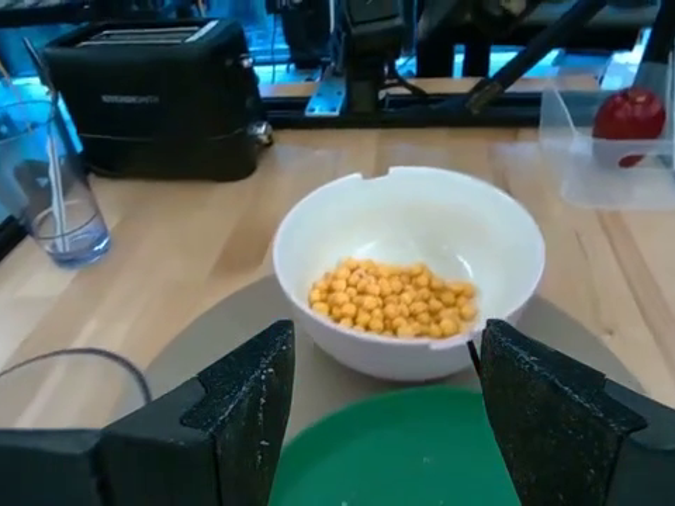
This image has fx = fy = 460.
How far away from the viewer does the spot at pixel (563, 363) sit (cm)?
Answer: Estimated at 8.0 cm.
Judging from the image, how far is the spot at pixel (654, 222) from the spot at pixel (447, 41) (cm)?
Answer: My estimate is 56.2 cm.
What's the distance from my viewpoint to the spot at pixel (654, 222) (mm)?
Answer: 444 mm.
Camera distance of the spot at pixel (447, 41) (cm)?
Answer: The spot at pixel (447, 41) sits about 85.5 cm away.
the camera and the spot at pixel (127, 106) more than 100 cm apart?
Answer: nope
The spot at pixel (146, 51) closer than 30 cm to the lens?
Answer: nope
